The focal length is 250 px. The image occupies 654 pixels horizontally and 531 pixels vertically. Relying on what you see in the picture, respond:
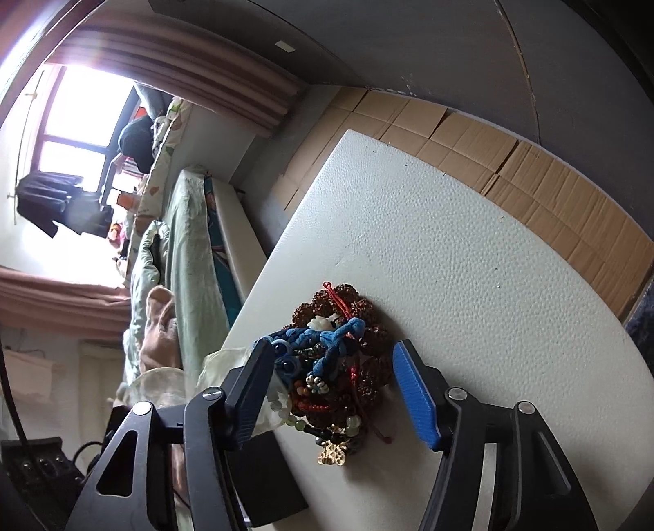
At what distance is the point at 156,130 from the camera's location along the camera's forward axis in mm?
1194

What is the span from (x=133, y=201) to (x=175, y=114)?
0.69m

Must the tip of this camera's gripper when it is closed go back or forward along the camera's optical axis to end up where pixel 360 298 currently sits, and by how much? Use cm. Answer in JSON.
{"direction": "forward", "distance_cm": 2.9}

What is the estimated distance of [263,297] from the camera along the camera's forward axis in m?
0.25

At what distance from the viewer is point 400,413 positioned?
5.07 inches

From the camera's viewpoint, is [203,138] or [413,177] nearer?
[413,177]

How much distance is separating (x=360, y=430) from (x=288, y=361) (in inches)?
2.62

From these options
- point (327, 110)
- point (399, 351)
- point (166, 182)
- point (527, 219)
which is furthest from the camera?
point (166, 182)

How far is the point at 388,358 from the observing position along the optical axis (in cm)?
13.6

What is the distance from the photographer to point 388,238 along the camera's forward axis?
15.4 cm

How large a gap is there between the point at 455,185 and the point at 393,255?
57 millimetres

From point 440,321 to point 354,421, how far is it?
7.1 cm

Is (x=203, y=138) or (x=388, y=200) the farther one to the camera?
(x=203, y=138)

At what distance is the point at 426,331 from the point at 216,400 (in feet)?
0.35

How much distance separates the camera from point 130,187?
1.71 meters

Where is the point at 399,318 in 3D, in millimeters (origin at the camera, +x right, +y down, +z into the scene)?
(40, 22, 141)

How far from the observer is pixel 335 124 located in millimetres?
967

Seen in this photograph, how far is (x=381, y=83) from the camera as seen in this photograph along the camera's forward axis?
0.72m

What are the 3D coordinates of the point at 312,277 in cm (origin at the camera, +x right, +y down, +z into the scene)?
(-1.4, -0.3, 20.1)

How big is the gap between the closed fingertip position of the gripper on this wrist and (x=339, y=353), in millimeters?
5

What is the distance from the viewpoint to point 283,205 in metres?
1.14

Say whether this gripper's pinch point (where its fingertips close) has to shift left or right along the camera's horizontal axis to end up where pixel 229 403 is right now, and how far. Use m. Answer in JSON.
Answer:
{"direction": "left", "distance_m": 0.034}

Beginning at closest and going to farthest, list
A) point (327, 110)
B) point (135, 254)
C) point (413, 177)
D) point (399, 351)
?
point (399, 351), point (413, 177), point (327, 110), point (135, 254)

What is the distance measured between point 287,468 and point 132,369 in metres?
1.52

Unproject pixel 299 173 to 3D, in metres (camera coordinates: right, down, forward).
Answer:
(-0.148, -0.500, 1.093)

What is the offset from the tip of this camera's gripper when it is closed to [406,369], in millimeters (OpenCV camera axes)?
(29, -1, -35)
